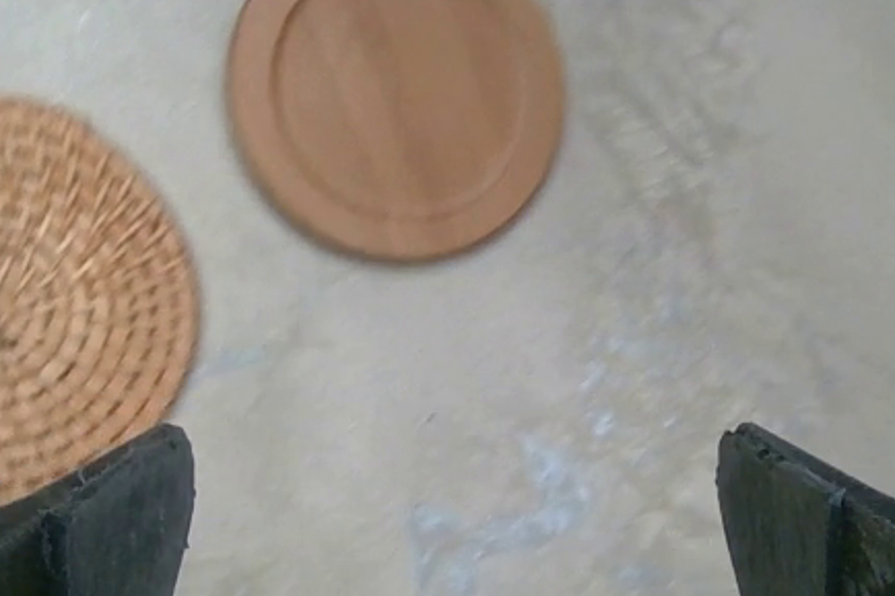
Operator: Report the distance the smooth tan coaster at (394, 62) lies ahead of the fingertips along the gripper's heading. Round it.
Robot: 12cm.
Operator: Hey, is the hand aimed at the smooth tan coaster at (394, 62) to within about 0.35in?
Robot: no
